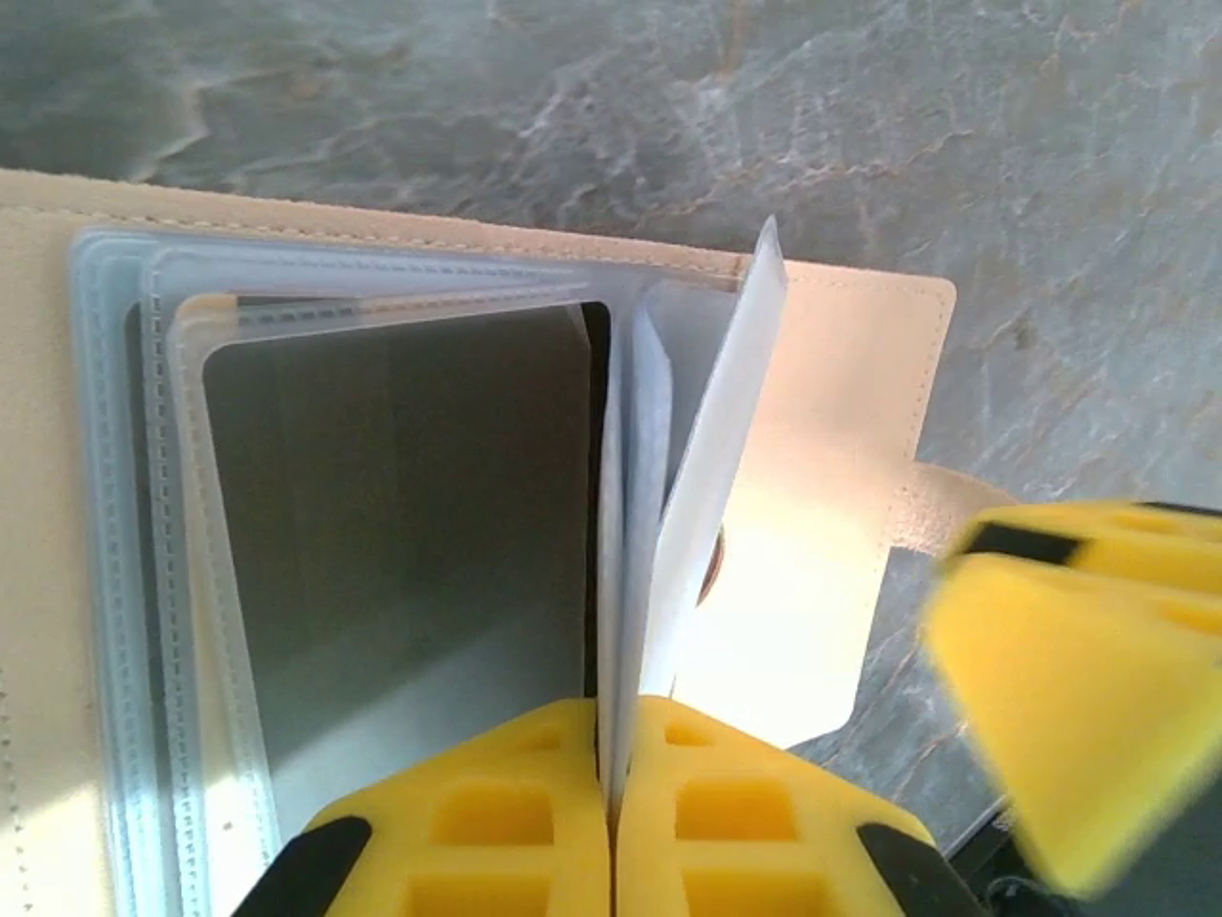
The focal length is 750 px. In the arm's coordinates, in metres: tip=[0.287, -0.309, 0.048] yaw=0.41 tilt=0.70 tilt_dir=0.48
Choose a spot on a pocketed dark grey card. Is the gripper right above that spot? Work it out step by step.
Pocketed dark grey card: at (401, 516)
Going straight down, the gripper lands at: (479, 624)
Offset right in the picture ≈ -0.010 m
Offset up in the picture ≈ 0.022 m
Picture right, in the arm's axes = (cos(yaw), sin(yaw)) = (cos(0.41), sin(0.41)) = (0.917, 0.399)
Picture up, in the arm's axes = (-sin(yaw), cos(yaw)) = (-0.399, 0.917)
Move = offset right · picture right + offset up · picture up = -0.010 · (0.917, 0.399) + 0.022 · (-0.399, 0.917) = (-0.018, 0.016) m
Goal = tip + move = (0.287, -0.309) + (-0.018, 0.016) = (0.269, -0.293) m
Length of the move = √((-0.018)² + 0.016²) = 0.024 m
Lined up (within 0.02 m)? 0.024 ≥ 0.02, so no
